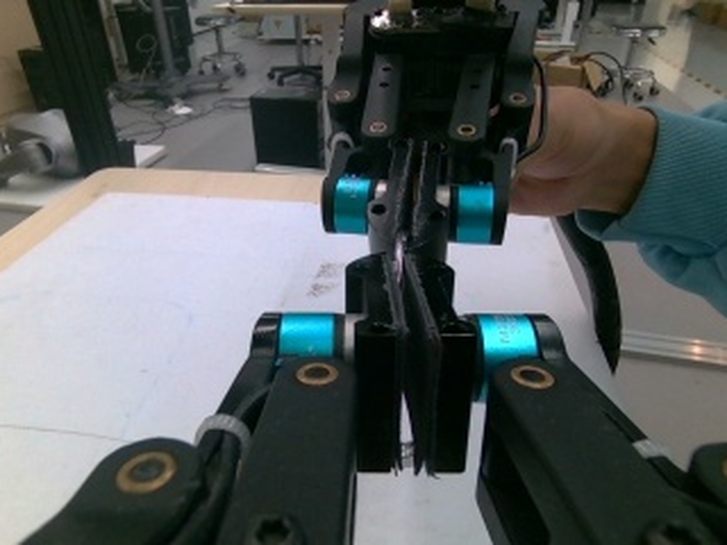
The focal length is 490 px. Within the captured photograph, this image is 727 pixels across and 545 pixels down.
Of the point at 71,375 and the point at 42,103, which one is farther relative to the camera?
the point at 42,103

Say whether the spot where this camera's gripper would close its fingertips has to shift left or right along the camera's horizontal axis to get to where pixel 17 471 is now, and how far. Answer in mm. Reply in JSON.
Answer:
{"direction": "left", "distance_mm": 200}

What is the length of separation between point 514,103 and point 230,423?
4.95 inches

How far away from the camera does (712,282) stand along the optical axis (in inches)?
10.34

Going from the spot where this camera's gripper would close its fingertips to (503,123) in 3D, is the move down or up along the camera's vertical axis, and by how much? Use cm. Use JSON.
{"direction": "up", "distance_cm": 5.3}

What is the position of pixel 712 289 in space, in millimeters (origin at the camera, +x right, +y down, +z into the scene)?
(184, 9, 265)

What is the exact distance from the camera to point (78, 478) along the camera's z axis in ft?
0.871

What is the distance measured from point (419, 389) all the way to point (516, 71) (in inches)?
4.57

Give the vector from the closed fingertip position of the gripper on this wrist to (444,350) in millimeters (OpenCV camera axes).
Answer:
(7, 5, -35)

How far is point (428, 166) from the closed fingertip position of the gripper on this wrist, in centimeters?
4.3

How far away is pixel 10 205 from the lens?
1925mm

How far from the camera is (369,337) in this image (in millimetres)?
79

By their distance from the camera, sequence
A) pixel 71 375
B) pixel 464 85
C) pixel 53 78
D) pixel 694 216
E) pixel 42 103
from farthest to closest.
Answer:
pixel 42 103, pixel 53 78, pixel 71 375, pixel 694 216, pixel 464 85

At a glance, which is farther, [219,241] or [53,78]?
[53,78]

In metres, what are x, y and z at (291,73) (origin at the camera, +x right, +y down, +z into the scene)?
(-0.500, -1.384, 3.413)

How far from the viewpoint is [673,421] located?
1027mm

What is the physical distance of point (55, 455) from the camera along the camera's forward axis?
0.277m

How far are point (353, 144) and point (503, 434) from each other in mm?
108

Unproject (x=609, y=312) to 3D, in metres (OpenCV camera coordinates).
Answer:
(0.180, 0.029, 0.365)

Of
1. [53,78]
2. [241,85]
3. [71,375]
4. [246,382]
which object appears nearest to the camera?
[246,382]

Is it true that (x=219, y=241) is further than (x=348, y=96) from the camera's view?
Yes

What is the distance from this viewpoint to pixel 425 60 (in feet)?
0.536

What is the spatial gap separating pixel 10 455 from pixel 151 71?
3635mm

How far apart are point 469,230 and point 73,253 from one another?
0.450 m

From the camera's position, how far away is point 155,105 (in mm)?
3193

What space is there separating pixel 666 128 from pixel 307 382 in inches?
9.60

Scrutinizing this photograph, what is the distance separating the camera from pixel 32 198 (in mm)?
1956
